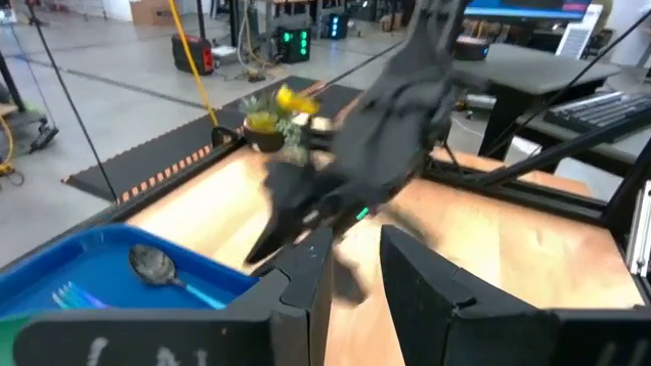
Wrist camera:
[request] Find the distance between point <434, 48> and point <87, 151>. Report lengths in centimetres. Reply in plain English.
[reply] As the crow flies, point <434, 48> to point <87, 151> is 268.5 centimetres.
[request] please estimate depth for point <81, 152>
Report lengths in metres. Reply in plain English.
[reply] Looking through the camera, point <81, 152> is about 2.305 metres away.
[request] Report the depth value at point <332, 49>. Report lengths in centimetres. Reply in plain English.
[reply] From where the picture was taken, point <332, 49> is about 547.1 centimetres away.
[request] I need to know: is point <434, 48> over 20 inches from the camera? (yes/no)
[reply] No.
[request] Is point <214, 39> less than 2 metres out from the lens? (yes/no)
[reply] No.
